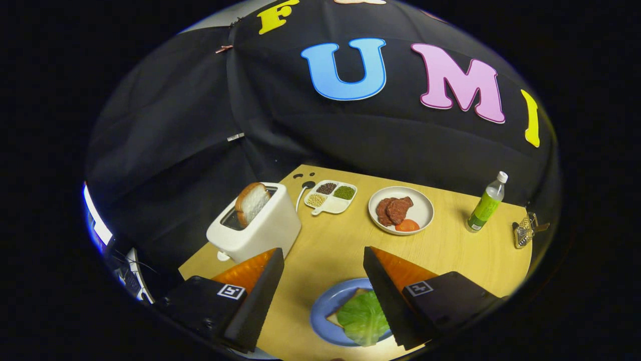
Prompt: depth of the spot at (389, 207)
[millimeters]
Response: Looks like 449 millimeters.

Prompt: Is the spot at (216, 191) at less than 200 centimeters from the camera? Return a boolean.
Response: True

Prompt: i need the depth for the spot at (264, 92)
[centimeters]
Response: The camera is 65 centimeters from the spot at (264, 92).

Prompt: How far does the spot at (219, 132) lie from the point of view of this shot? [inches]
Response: Its depth is about 27 inches.

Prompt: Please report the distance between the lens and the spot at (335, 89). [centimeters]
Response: About 52 centimeters from the camera.

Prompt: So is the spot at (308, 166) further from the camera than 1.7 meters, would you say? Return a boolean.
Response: False

